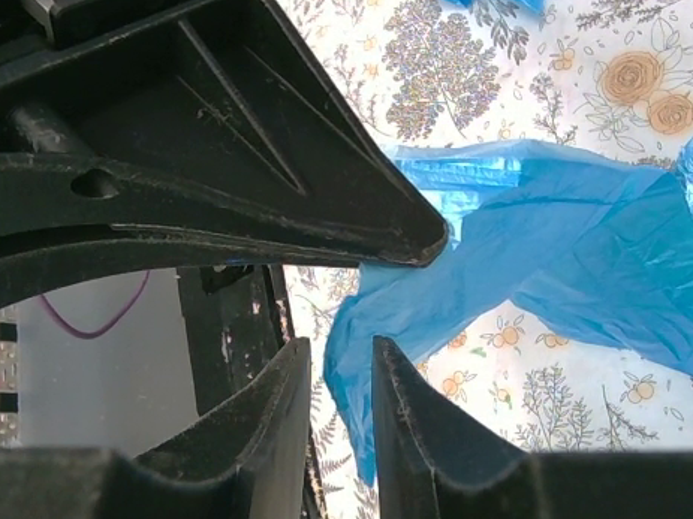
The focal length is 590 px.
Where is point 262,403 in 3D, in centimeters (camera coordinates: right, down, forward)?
(-1.4, 2.4, 9.8)

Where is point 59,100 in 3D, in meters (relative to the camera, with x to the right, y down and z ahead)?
(-0.060, -0.033, 0.123)

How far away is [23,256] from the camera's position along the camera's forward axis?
12.9 centimetres

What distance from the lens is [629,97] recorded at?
0.408 metres

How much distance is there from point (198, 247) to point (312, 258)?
0.088ft

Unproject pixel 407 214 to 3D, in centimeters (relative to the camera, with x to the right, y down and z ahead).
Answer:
(1.5, -1.1, 14.3)

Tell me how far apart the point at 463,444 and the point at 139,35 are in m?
0.107

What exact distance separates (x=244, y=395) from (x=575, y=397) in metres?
0.341

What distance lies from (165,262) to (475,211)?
0.286ft

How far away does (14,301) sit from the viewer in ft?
0.455

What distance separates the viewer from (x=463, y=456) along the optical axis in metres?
0.076

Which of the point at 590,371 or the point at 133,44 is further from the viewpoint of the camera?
the point at 590,371

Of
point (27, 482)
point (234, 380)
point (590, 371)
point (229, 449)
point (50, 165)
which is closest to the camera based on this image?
point (27, 482)

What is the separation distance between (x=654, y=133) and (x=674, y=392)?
17.0cm

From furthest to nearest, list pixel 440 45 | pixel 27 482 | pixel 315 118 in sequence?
pixel 440 45 → pixel 315 118 → pixel 27 482

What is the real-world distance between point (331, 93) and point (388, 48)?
43.0 centimetres

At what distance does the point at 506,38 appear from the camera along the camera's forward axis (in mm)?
475

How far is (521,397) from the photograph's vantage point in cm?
41.1

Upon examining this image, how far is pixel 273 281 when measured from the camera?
581 mm

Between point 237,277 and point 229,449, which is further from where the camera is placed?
point 237,277

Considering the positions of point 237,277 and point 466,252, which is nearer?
point 466,252

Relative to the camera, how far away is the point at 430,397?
0.103m

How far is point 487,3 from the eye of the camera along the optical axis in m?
0.493
